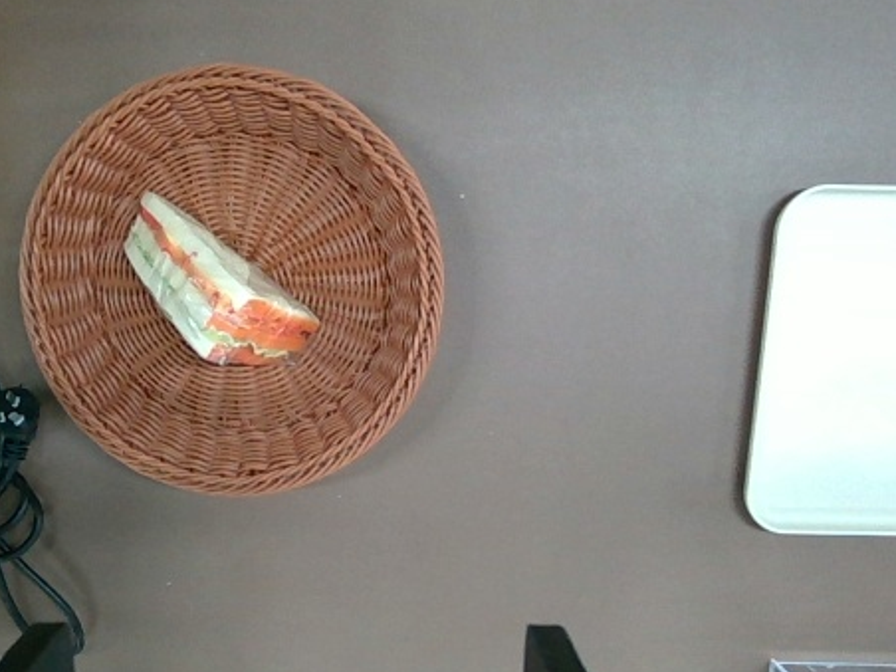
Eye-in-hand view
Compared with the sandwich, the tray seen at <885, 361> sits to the right in the photo.
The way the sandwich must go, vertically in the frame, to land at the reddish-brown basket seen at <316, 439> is down.
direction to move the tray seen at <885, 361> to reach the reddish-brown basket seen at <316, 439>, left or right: left
